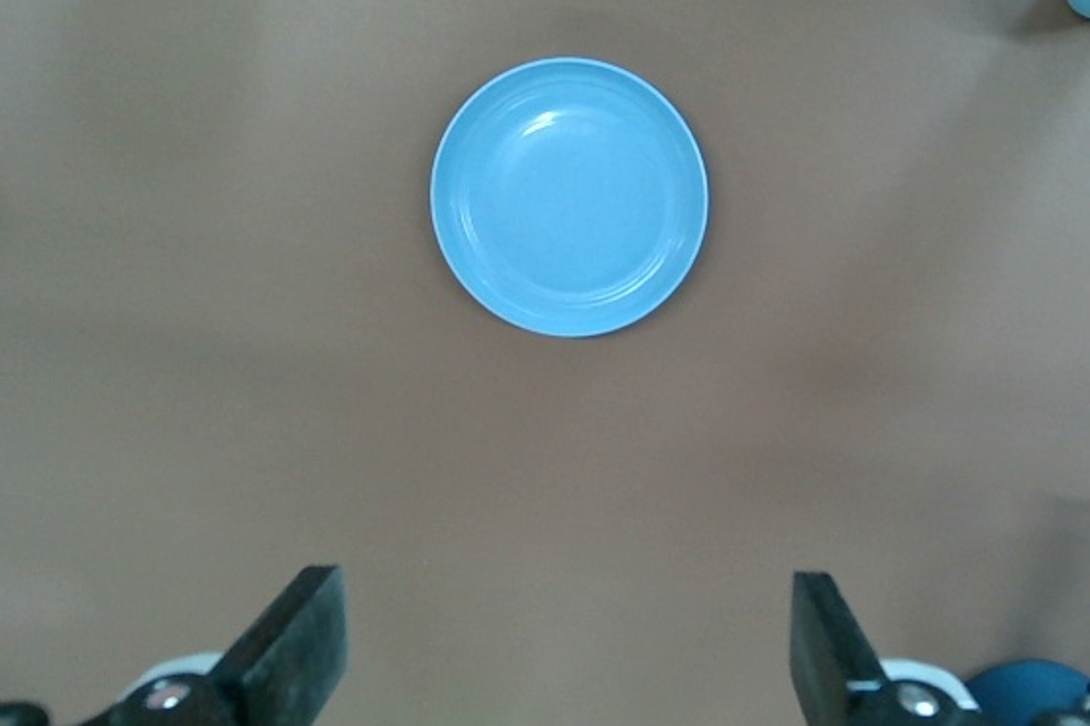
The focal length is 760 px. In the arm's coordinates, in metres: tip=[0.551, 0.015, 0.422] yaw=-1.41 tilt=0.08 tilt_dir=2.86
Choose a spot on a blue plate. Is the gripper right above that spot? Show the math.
Blue plate: at (570, 195)
Going straight down, the gripper lands at: (625, 287)
Error right in the image ~ -0.039 m
Error up in the image ~ 0.069 m
Image right, in the arm's axes = (cos(yaw), sin(yaw)) = (cos(-1.41), sin(-1.41)) = (0.160, -0.987)
Image up, in the arm's axes = (-sin(yaw), cos(yaw)) = (0.987, 0.160)
Move = error right * image right + error up * image up = -0.039 * (0.160, -0.987) + 0.069 * (0.987, 0.160) = (0.062, 0.050) m
New position = tip + move = (0.551, 0.015) + (0.062, 0.050) = (0.613, 0.065) m
Length of the move = sqrt(0.062**2 + 0.050**2) = 0.080 m
Lined up (within 0.02 m)? 0.080 >= 0.02, so no
